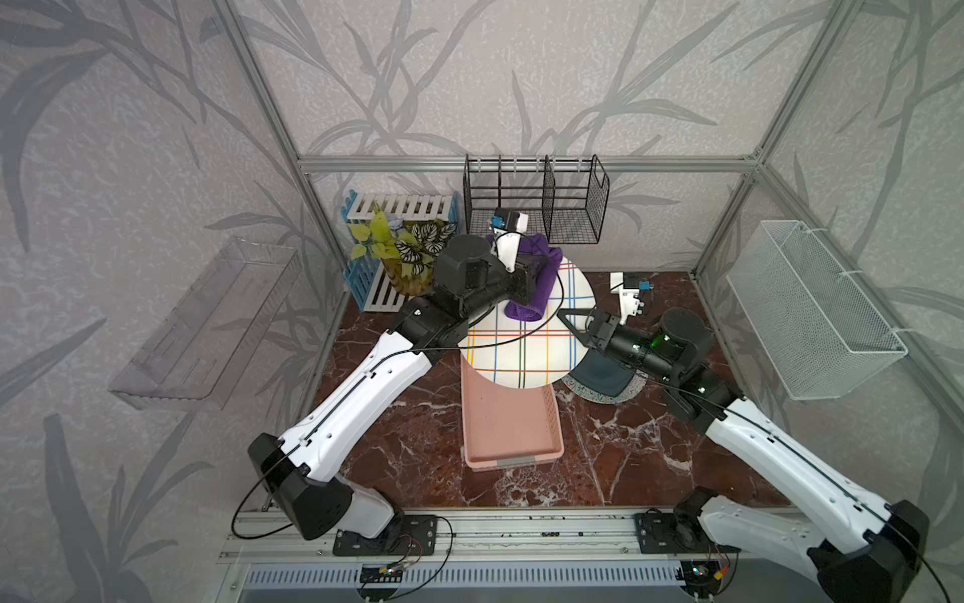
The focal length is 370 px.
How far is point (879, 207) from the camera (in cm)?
67.9
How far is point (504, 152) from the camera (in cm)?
96.1
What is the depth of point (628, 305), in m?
0.607
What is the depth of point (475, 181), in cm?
102.3
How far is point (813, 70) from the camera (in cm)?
78.5
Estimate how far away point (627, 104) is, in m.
0.876
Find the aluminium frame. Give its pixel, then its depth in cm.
(532, 163), 93.8 cm
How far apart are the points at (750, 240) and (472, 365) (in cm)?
69.8
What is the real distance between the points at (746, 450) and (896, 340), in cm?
37.9
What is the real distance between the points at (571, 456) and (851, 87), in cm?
94.8
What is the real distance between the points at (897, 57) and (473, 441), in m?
1.090
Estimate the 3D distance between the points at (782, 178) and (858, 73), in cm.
23.6
